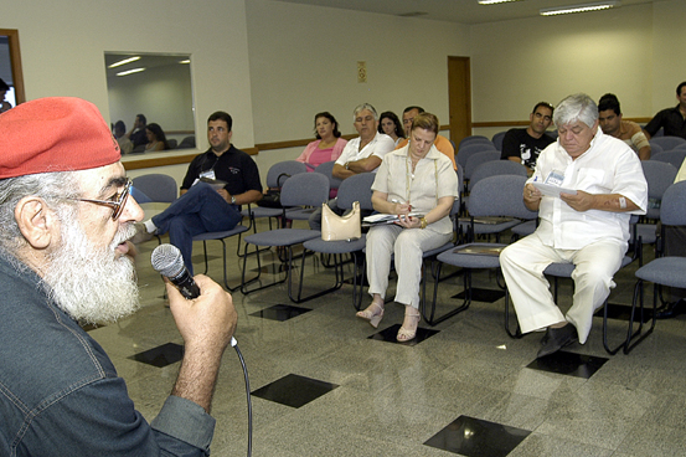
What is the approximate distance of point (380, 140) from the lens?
6306 mm

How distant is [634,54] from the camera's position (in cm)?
1274

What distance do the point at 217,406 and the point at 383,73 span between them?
9918mm

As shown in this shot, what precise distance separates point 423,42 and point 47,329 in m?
13.0

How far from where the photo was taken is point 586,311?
138 inches

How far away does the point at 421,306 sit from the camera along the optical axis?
4.62 metres

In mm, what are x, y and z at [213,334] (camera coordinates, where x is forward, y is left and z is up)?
(1275, 244, -201)

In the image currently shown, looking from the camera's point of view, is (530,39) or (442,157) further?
(530,39)

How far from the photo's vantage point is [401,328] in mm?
4110

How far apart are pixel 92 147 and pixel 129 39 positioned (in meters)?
7.03

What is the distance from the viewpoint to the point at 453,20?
45.4 ft

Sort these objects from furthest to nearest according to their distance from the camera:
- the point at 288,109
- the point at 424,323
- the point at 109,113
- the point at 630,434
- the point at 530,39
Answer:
the point at 530,39 → the point at 288,109 → the point at 109,113 → the point at 424,323 → the point at 630,434

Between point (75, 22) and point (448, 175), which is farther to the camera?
point (75, 22)

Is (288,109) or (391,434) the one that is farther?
(288,109)

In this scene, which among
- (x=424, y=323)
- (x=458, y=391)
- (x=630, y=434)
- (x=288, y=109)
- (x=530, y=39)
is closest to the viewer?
(x=630, y=434)

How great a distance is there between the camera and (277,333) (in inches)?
168

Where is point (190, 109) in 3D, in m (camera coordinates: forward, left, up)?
(8.40, 1.88, 1.46)

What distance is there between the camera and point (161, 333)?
4.40 metres

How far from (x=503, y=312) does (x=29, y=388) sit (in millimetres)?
3835

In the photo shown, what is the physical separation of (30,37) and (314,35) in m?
5.02

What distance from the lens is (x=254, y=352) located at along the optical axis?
3.95 m

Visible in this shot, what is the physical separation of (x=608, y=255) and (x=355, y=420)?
165 centimetres

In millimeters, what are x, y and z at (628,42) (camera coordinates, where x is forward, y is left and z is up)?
(12764, -5424, 3523)
